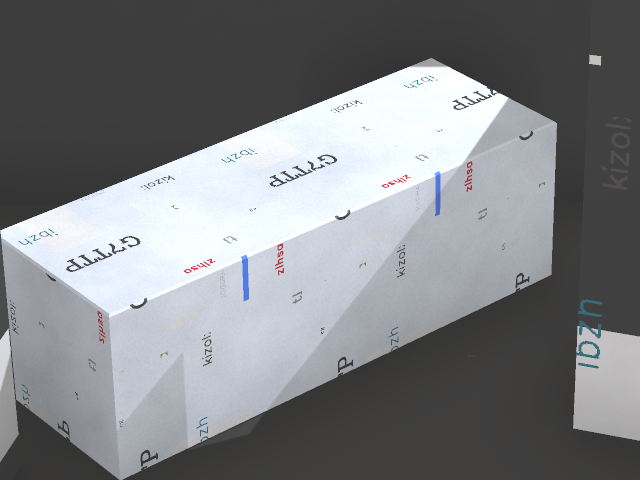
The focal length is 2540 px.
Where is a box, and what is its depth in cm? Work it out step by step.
Position in the image: (275, 261)
Opposite edges: (236, 136), (333, 378)
Apparent size = sqrt((333 - 236)**2 + (378 - 136)**2) = 261 px
True size ~ 9.8 cm
Distance = focal length * true size / apparent size = 2540 * 9.8 / 261 = 95.4 cm
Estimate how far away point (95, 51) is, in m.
1.01
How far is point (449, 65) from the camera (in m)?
1.01
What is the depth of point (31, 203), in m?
1.05
